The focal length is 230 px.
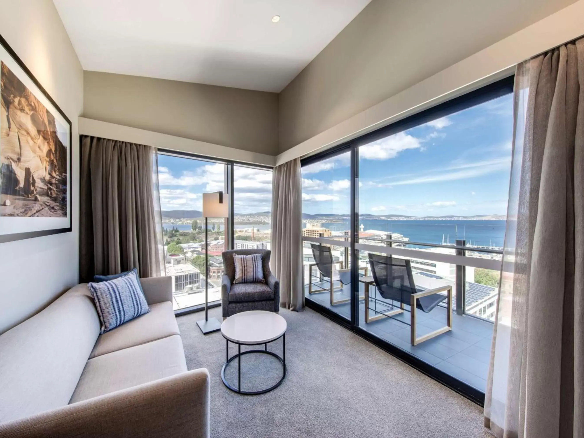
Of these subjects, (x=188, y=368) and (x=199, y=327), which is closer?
(x=188, y=368)

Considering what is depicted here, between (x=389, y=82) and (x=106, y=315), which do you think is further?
(x=389, y=82)

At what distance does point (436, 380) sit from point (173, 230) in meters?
3.20

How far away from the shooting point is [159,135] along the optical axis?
2739mm

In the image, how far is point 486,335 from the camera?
2.07 m

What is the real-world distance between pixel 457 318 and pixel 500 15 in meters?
2.32

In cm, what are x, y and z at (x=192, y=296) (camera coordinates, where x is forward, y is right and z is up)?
(325, -145, -111)

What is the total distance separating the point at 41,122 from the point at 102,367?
168 cm

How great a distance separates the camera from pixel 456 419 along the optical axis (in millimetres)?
1649

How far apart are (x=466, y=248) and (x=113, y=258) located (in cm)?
329

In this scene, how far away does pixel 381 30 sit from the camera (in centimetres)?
227

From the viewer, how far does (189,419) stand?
35.3 inches

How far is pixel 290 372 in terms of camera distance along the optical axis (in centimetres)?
203

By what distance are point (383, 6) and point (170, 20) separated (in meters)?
1.96

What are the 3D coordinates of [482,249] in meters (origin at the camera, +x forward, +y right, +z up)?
(1.80, 1.37, -0.22)

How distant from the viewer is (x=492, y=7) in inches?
63.4

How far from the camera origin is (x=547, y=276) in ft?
4.25

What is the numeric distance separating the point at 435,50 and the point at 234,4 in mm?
1710

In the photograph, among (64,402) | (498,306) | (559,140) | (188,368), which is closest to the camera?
(64,402)

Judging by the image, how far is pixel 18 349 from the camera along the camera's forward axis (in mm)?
973

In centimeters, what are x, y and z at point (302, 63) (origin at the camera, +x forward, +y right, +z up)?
(317, 12, 209)

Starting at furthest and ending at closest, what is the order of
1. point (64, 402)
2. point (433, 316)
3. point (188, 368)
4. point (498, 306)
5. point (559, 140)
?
point (433, 316)
point (188, 368)
point (498, 306)
point (559, 140)
point (64, 402)
